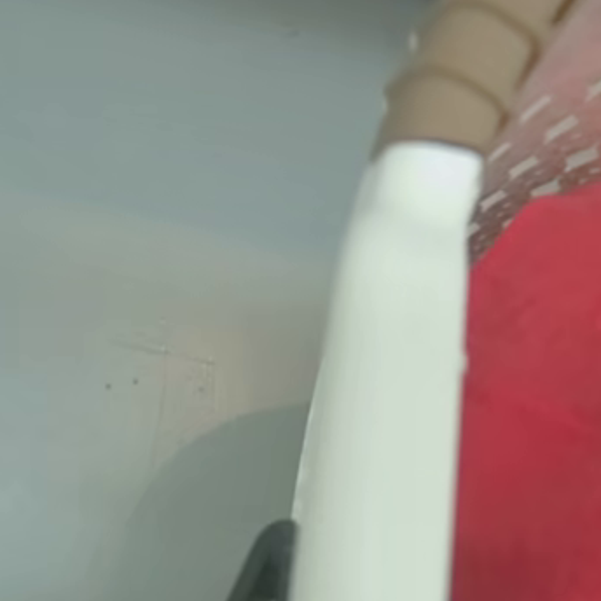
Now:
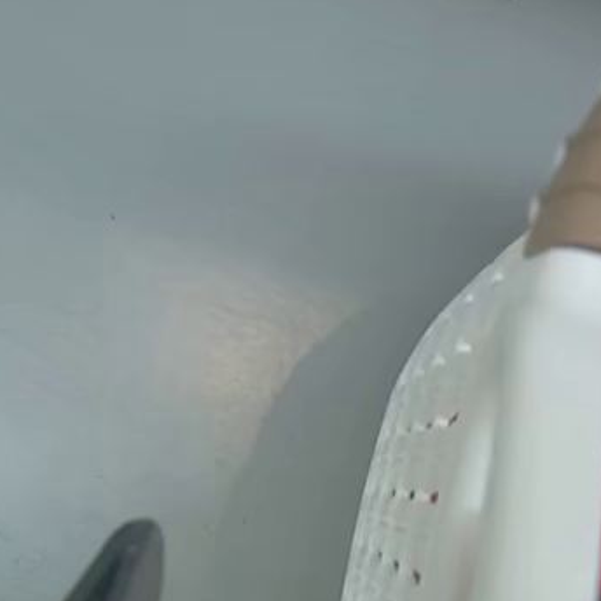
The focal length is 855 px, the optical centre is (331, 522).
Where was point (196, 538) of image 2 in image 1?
[140, 542]
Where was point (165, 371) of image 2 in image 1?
[94, 367]
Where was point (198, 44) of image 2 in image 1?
[108, 22]
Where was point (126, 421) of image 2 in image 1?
[57, 423]
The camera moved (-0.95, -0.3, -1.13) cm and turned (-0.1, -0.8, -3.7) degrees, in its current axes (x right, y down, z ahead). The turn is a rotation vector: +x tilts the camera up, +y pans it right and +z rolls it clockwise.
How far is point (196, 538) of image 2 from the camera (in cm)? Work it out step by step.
Match in image 1: (140, 542)
Lens distortion: small
With the camera's turn undone = (140, 542) rotated by (0.1, 0.8, 3.7) degrees = (152, 529)
Parallax in x = 152 - 196 = -44 px
Pixels from centre = 152 - 331 = -179 px
Depth = (focal length * move right - pixels from centre * move ahead) / parallax = (855 * (-0.95) - (-179) * (-1.13)) / (-44) = (-812.25 - 202.27) / (-44) = -1014.52 / (-44) = 23.1 cm
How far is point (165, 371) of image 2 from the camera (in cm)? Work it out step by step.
Match in image 1: (94, 367)
Lens distortion: small
With the camera's turn undone = (94, 367) rotated by (0.1, 0.8, 3.7) degrees = (117, 351)
Parallax in x = 117 - 165 = -48 px
Pixels from centre = 117 - 331 = -214 px
Depth = (focal length * move right - pixels from centre * move ahead) / parallax = (855 * (-0.95) - (-214) * (-1.13)) / (-48) = (-812.25 - 241.82) / (-48) = -1054.07 / (-48) = 22.0 cm
